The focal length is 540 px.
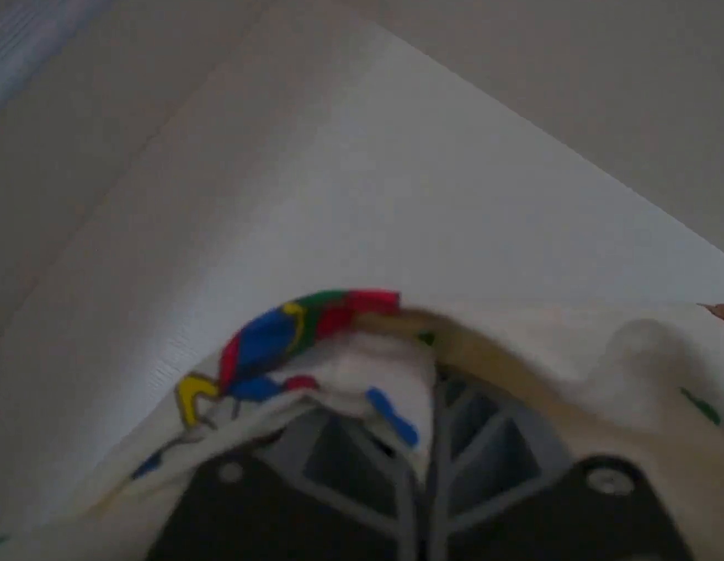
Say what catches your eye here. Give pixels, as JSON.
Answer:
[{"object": "clothing", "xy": [723, 401]}]

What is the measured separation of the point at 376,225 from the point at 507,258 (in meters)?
0.134

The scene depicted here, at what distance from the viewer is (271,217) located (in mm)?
468

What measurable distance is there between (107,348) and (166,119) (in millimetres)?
195

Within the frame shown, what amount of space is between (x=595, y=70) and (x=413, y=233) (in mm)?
232

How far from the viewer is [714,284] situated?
56.4 cm

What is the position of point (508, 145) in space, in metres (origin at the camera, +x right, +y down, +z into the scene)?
(0.152, -0.140, 0.542)

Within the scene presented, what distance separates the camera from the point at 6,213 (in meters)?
0.307

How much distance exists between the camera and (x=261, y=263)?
457 millimetres

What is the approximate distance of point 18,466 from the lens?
38.2 cm

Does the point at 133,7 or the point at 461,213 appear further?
the point at 461,213

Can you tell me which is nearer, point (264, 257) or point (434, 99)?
point (264, 257)

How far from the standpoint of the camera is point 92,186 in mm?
403

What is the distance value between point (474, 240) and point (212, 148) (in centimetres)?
25.3

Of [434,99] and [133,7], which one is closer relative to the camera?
[133,7]

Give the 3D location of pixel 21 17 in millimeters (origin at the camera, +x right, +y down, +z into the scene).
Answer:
(-130, -96, 186)

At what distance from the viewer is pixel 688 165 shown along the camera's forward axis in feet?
1.632

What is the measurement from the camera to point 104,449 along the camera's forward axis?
39.9 centimetres
